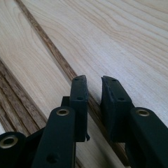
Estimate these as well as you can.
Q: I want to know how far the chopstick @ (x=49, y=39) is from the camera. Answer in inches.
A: 5.9 inches.
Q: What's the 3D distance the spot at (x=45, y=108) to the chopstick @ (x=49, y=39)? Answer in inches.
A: 2.8 inches.
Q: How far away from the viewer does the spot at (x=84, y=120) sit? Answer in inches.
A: 2.9 inches.
